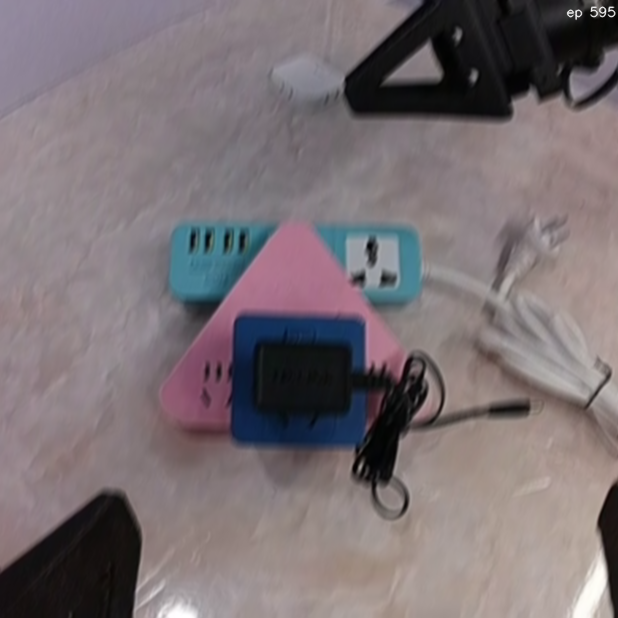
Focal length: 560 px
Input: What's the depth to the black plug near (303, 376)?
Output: Around 7.5 inches.
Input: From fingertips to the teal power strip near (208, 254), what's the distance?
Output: Around 10.5 inches.
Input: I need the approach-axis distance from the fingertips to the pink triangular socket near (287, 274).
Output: Around 8.2 inches.
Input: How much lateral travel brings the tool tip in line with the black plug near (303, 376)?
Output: Left by 0.8 inches.
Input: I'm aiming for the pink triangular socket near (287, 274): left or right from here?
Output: Left.
